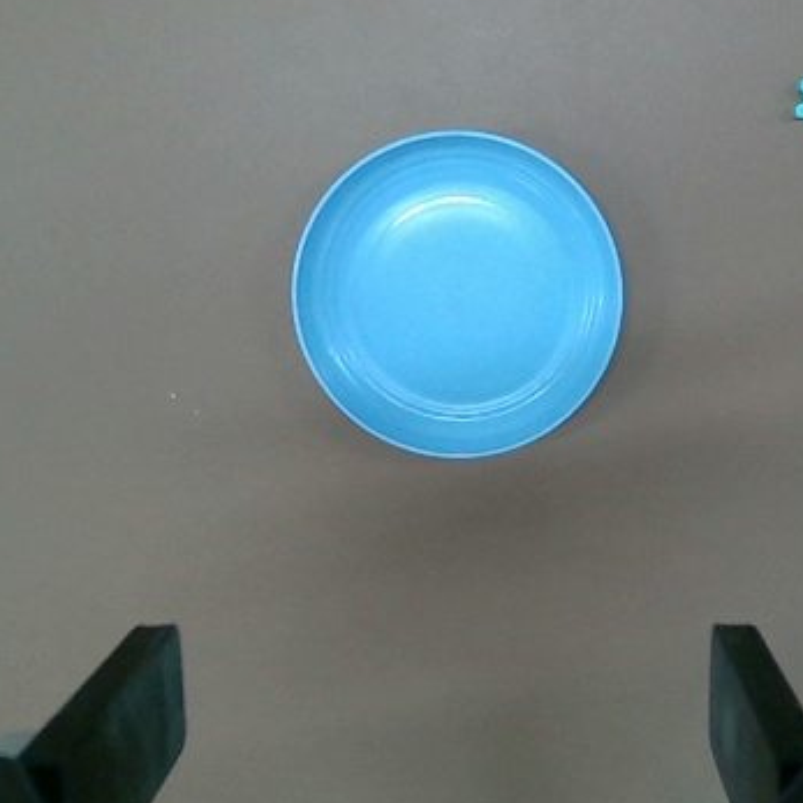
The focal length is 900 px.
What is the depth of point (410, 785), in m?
0.609
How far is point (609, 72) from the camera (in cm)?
54.1
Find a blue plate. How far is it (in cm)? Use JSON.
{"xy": [459, 267], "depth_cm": 55.0}
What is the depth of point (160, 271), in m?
0.560
